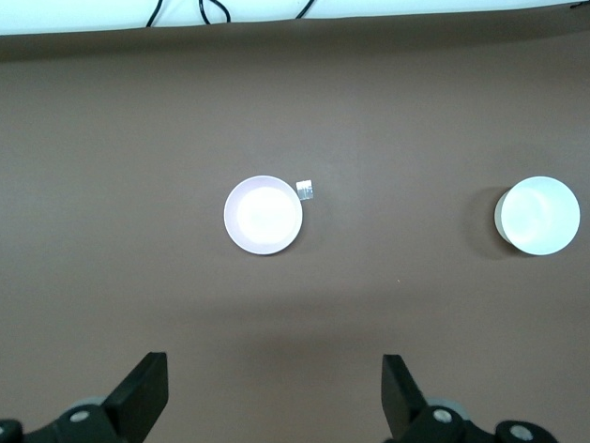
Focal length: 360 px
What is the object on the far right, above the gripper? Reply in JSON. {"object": "white cup or cup-like container"}
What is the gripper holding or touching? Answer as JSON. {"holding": null, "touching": null}
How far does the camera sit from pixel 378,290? 588 mm
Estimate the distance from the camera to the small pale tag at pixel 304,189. 593 mm
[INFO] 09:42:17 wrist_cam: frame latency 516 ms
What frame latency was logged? The logged frame latency was 516 ms.
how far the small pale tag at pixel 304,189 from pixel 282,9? 295 mm
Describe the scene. A plain brownish-grey surface holds a round white dish-like object near the middle, with a small silvery tag beside it, and a white cup-like object to the right. Two dark gripper fingers reach in from the bottom corners. Black cables show against a bright strip along the top.
